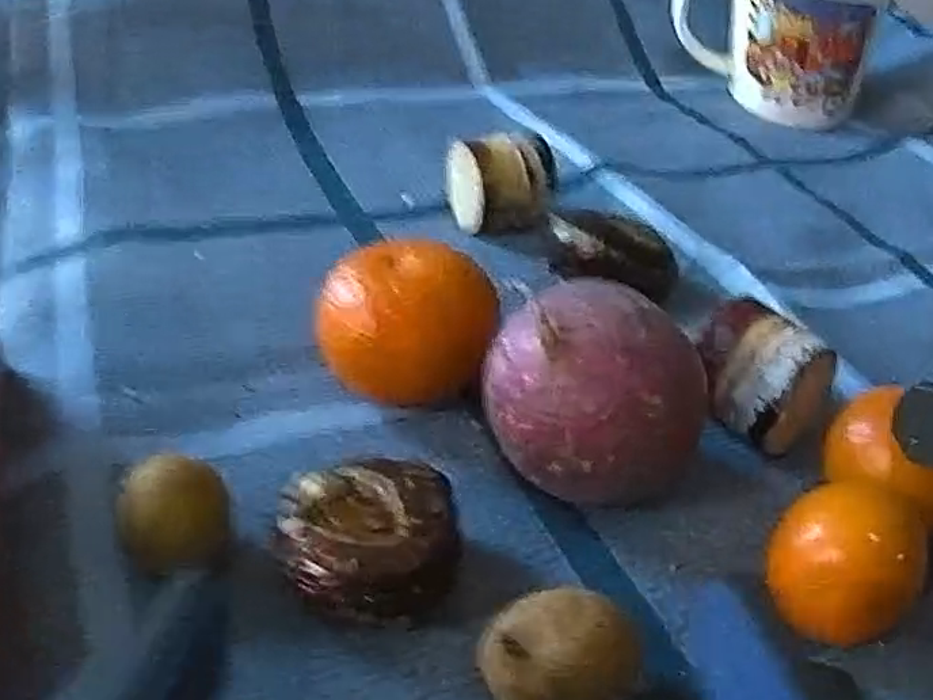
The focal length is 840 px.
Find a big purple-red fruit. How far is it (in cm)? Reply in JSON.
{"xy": [593, 392], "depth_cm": 16.9}
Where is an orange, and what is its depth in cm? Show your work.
Pixel: (406, 319)
Edge pixels: (372, 400), (434, 241)
Size in pixels = sqrt((434 - 372)^2 + (400 - 241)^2) = 171 px
Real size ≈ 4.4 cm
Depth = focal length * real size / size in pixels = 840 * 4.4 / 171 = 21.6 cm
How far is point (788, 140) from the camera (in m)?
0.406
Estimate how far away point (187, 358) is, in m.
0.226
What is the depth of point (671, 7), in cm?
46.9
